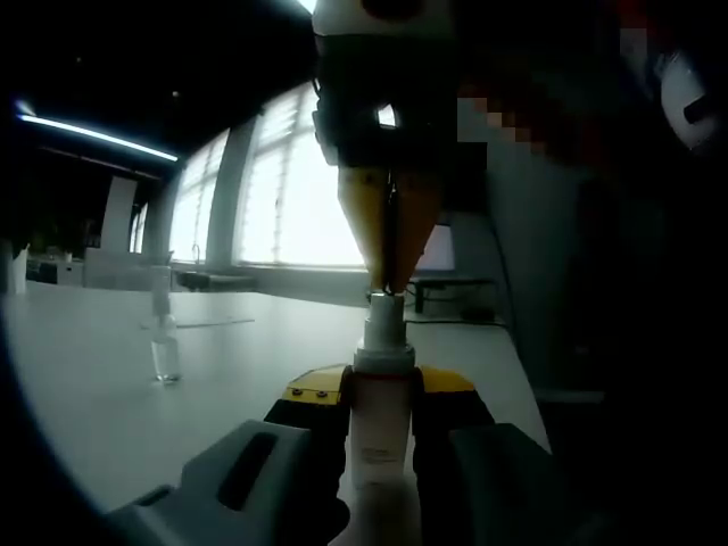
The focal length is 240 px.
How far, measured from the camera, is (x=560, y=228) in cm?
88.1

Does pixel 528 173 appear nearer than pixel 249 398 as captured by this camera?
No

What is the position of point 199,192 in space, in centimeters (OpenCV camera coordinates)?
(-247.2, -101.7, 281.0)

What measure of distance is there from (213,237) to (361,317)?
2.474m

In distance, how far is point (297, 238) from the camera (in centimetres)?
177.7

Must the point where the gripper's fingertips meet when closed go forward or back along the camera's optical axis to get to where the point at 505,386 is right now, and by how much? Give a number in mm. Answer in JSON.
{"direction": "forward", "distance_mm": 97}

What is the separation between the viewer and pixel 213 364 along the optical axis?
245mm

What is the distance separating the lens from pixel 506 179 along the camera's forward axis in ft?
3.379

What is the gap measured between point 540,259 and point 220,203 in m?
2.996

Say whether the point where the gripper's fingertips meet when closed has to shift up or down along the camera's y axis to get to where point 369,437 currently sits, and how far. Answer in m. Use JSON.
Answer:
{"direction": "down", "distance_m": 0.032}

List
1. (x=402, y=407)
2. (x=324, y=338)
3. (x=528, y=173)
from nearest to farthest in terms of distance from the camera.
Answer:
(x=402, y=407), (x=324, y=338), (x=528, y=173)

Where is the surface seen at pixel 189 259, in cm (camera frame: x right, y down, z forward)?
(-249.2, -4.0, 270.1)

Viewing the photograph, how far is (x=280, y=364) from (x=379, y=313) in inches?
9.98

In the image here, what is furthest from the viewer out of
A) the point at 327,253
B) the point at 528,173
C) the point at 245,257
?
the point at 245,257

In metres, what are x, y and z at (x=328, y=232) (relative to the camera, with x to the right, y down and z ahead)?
(-0.284, -0.207, 1.647)

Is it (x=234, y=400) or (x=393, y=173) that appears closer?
(x=393, y=173)

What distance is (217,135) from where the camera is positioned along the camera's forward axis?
2.805 meters

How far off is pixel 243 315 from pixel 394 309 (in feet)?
1.975

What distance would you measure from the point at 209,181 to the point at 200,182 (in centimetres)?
38.4

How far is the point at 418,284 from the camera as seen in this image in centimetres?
75.3

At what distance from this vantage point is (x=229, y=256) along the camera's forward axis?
2163mm

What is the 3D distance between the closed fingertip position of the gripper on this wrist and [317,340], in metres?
0.336

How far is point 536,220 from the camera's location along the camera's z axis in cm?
94.8

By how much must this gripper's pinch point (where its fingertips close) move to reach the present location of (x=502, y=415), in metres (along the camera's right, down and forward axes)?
(0.120, 0.085, 0.037)

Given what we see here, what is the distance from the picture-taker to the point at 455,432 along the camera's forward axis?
55 mm

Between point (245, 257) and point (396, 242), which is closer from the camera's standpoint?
point (396, 242)

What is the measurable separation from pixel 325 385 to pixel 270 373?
0.211m
